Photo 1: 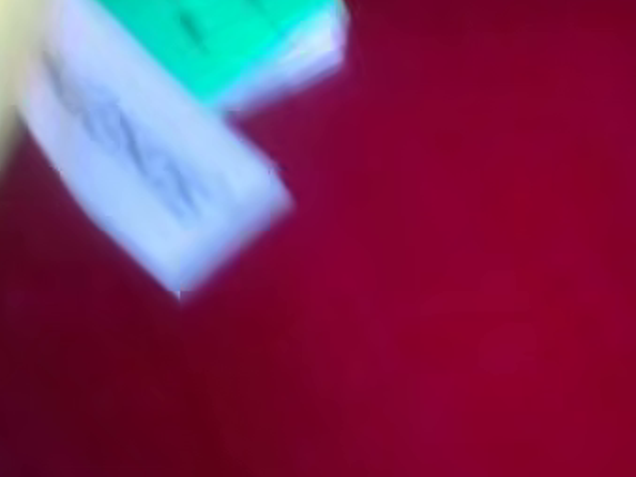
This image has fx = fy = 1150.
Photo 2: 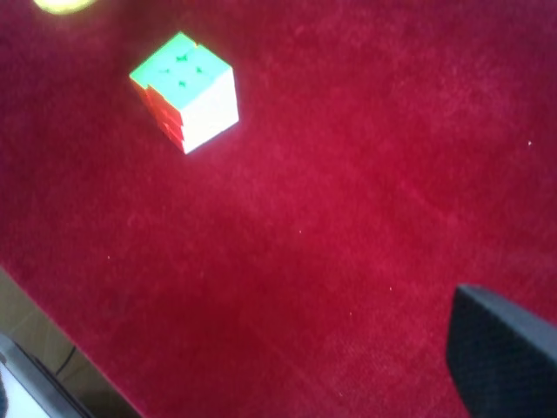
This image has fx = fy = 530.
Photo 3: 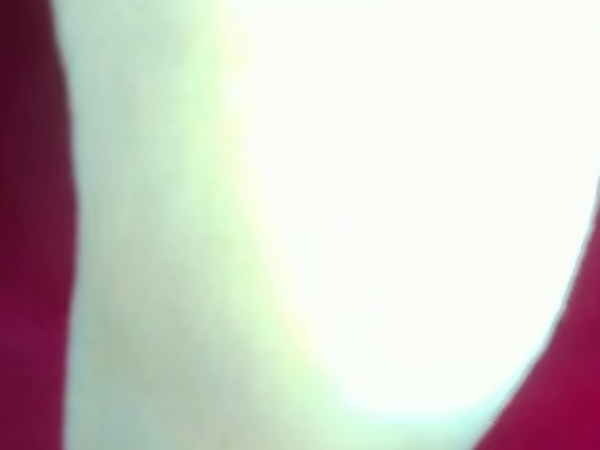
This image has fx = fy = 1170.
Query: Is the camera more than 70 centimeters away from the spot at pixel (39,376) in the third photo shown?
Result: no
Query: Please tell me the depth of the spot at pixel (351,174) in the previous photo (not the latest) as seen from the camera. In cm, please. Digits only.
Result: 42.6
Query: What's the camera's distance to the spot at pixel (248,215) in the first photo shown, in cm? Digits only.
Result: 36.5
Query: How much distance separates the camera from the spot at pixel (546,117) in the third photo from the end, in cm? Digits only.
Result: 35.9
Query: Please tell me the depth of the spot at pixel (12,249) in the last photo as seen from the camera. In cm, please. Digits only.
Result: 30.1
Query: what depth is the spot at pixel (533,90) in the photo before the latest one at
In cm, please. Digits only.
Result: 46.7
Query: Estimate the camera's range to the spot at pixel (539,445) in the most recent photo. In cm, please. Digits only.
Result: 29.3
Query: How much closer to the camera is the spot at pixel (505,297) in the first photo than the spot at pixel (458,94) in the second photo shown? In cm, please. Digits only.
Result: 10.4
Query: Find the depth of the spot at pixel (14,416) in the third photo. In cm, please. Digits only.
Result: 30.0
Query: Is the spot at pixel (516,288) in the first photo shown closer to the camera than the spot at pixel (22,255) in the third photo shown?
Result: no
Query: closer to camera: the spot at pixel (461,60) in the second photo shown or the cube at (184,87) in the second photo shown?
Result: cube at (184,87) in the second photo shown
